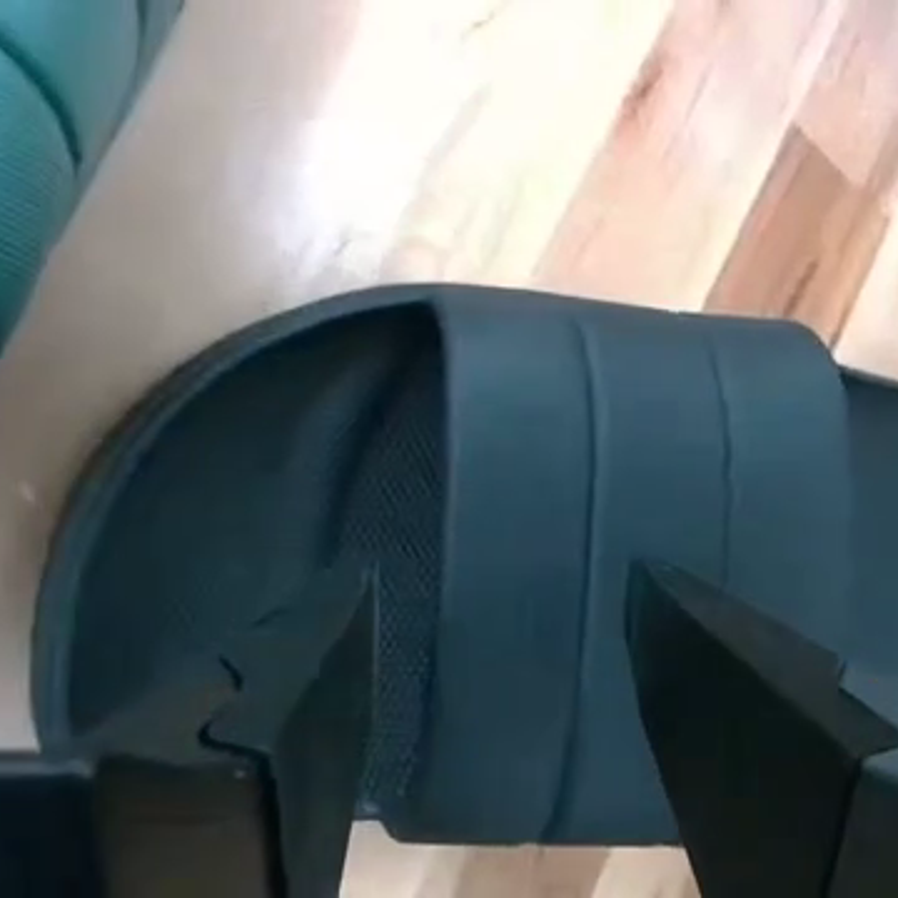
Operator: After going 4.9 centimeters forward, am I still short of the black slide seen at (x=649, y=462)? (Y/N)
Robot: N
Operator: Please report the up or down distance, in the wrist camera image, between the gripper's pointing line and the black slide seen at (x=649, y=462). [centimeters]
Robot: up by 1.1 centimeters
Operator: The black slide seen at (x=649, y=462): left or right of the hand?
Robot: right
